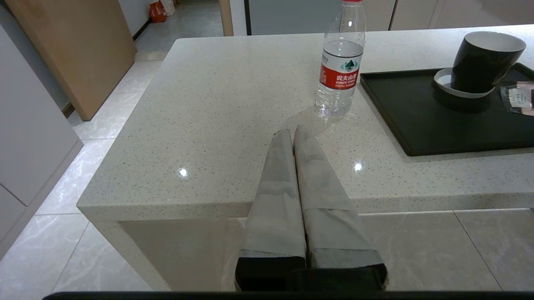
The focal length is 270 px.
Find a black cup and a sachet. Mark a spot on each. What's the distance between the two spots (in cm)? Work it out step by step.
Black cup: at (484, 58), depth ≈ 44.4 cm
Sachet: at (521, 96), depth ≈ 48.6 cm
Gap in the image plane ≈ 11.9 cm
Depth gap = 48.6 - 44.4 = 4.2 cm
Total distance = √(gap in the image plane² + depth gap²) = √(11.9² + 4.2²) = 12.6 cm
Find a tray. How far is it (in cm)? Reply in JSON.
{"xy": [417, 124], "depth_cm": 45.5}
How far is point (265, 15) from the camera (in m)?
1.864
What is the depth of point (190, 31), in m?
3.695
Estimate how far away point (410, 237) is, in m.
1.213
